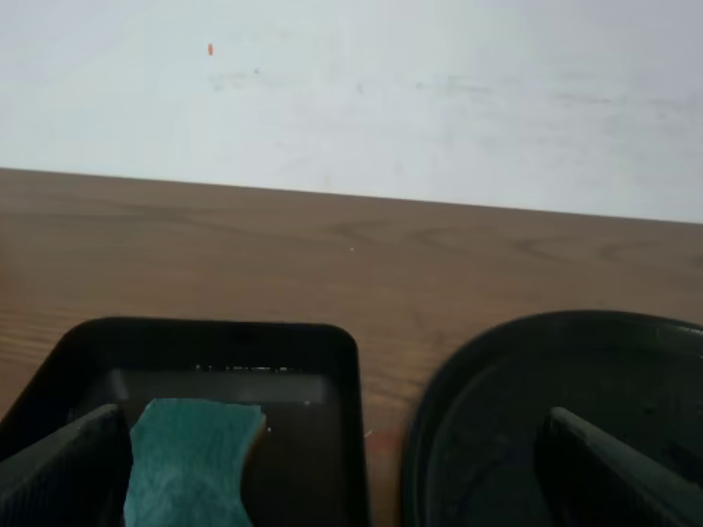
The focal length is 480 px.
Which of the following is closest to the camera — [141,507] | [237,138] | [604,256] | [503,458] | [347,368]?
[141,507]

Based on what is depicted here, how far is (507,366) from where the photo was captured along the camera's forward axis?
0.356 meters

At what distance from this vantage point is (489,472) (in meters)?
0.278

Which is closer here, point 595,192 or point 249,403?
point 249,403

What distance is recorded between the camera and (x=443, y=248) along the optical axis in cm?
51.3

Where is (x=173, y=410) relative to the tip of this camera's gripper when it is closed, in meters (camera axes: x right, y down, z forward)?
(-0.097, 0.050, 0.170)

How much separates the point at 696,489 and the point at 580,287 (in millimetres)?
433

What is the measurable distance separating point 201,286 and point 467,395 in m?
0.249

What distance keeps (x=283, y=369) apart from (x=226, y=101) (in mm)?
366

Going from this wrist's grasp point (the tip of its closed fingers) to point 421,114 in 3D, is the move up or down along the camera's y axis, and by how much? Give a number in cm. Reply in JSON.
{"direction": "up", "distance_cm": 20.8}

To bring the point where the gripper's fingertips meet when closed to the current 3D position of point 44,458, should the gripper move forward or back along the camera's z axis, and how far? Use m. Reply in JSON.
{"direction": "back", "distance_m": 0.027}

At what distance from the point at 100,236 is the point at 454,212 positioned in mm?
407

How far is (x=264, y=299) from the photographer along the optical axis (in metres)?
0.417

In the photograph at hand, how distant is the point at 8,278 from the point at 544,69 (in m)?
0.583

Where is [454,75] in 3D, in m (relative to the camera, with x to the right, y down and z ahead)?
(0.115, -0.211, 0.536)

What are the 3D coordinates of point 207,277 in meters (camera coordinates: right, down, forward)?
(-0.135, 0.013, 0.441)

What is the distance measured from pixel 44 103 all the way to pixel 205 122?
0.209 metres

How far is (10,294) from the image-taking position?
398 mm

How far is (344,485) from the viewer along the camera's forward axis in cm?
26.6

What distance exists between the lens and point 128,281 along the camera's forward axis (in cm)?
42.6

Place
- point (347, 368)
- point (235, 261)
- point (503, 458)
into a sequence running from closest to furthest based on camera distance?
point (503, 458) → point (347, 368) → point (235, 261)

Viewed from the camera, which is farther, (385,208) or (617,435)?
(385,208)

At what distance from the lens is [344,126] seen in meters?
0.572

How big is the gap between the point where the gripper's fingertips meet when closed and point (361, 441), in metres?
0.171

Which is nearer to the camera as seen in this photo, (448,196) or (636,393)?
(636,393)

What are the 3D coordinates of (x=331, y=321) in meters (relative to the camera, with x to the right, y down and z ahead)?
(-0.017, 0.048, 0.397)

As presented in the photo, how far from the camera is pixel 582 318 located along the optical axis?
1.269 ft
